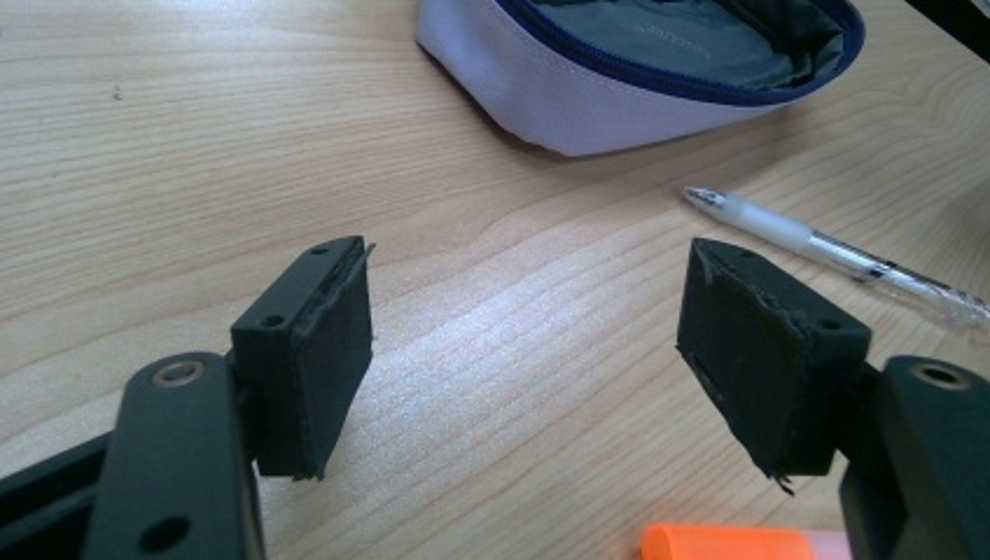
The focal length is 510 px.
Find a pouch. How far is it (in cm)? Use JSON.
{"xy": [598, 75], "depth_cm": 15.9}
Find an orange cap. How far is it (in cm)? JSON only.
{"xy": [696, 537], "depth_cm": 11.6}
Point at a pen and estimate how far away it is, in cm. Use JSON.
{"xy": [951, 306], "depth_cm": 21.0}
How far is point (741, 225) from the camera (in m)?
0.20
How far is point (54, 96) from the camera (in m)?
0.14
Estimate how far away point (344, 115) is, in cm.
17.5
